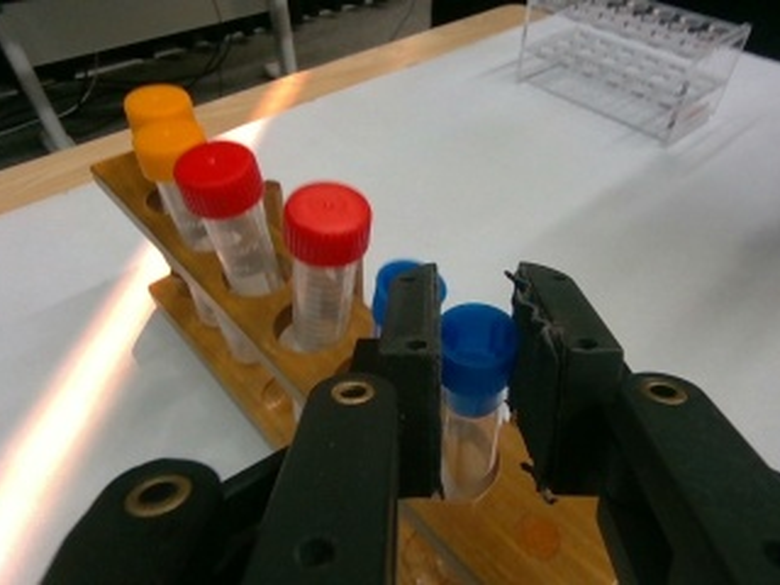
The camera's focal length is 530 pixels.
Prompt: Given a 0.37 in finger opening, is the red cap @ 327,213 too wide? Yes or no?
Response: yes

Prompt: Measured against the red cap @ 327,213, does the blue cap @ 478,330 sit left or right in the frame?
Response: right

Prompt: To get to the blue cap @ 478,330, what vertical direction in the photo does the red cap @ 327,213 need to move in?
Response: down

